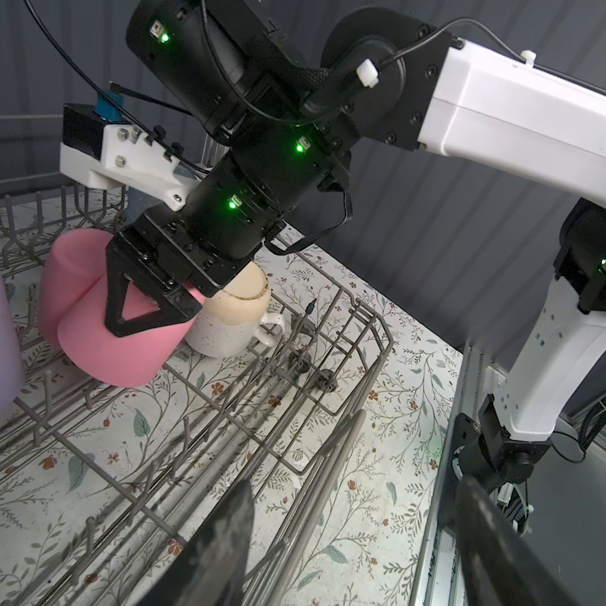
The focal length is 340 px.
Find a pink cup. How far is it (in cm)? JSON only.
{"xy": [76, 261], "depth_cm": 29.7}
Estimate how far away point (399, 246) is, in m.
0.746
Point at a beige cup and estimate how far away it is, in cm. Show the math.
Position in the image: (230, 318)
Opposite edges: (202, 353), (271, 296)
Size in pixels = √((271 - 202)² + (353 - 296)²) = 89 px
Real size ≈ 10.5 cm
Distance = focal length · real size / size in pixels = 340 · 10.5 / 89 = 40.1 cm
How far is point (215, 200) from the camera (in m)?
0.232
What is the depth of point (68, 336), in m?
0.269
